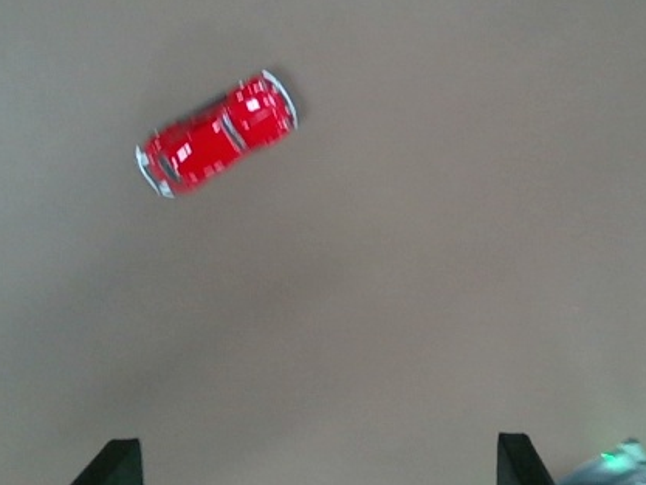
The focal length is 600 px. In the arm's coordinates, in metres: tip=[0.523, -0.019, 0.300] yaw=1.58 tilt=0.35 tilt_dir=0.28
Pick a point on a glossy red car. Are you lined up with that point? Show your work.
Glossy red car: pixel (186, 152)
Spot straight below the gripper: (303, 136)
Gap right in the image ~ -0.080 m
Gap up in the image ~ 0.000 m
Image right, in the arm's axes = (cos(yaw), sin(yaw)) = (cos(1.58), sin(1.58)) = (-0.009, 1.000)
Image up, in the arm's axes = (-sin(yaw), cos(yaw)) = (-1.000, -0.009)
Move = gap right * image right + gap up * image up = -0.080 * (-0.009, 1.000) + 0.000 * (-1.000, -0.009) = (0.001, -0.080) m
Target = tip + move = (0.523, -0.019) + (0.001, -0.080) = (0.524, -0.099) m
Distance to move = sqrt(0.001**2 + (-0.080)**2) = 0.080 m
Lined up (within 0.02 m)? 0.080 >= 0.02, so no
